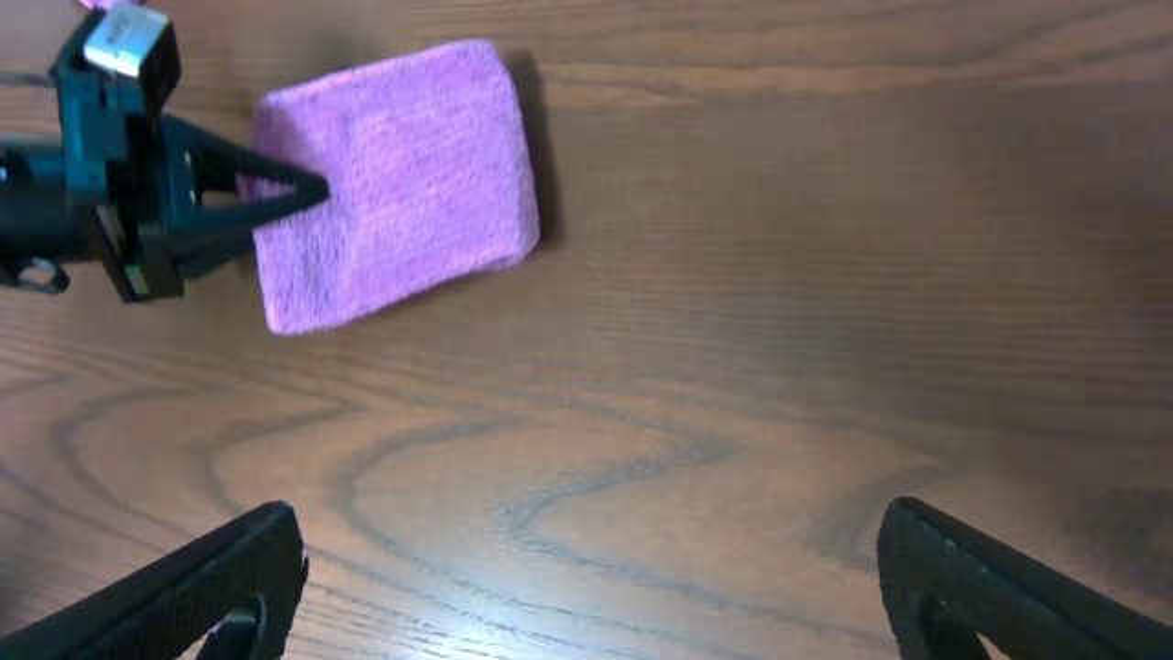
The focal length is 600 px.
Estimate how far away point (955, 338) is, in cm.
24.9
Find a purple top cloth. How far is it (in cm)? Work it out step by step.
Position in the image: (400, 127)
Endpoints: (355, 68), (413, 291)
Apparent size = sqrt((413 - 355)^2 + (291 - 68)^2) = 230 px
Physical size: about 12.7 cm
Distance from the camera = focal length * physical size / apparent size = 600 * 12.7 / 230 = 33.1 cm
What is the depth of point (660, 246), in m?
0.297
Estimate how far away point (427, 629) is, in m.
0.269
